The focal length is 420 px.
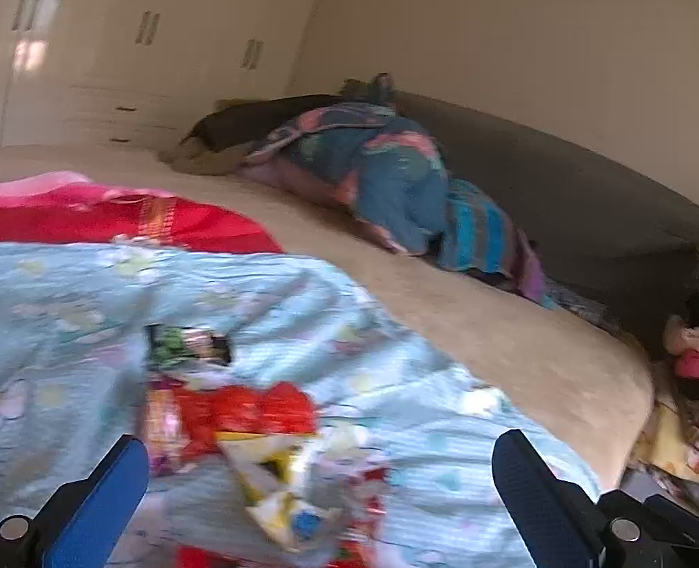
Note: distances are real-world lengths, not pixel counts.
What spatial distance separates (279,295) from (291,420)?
26.6 cm

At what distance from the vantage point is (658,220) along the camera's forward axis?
1307 millimetres

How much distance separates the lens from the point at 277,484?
0.814ft

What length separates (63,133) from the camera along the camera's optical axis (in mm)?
2014

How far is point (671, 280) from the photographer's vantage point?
1.237 meters

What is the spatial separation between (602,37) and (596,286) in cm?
125.5

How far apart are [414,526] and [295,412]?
13.1cm

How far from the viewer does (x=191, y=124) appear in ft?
8.557

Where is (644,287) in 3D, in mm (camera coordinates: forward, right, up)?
(1308, 1108, 16)

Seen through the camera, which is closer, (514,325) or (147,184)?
(514,325)

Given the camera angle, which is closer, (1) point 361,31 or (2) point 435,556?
(2) point 435,556

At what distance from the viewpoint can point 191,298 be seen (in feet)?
1.595

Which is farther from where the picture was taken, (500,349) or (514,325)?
(514,325)

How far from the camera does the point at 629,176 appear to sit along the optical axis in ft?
4.793

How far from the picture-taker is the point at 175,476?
9.98 inches

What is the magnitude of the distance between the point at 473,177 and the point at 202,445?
5.825ft

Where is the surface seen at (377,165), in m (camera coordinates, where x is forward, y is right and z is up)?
(1.094, 0.077, 0.315)
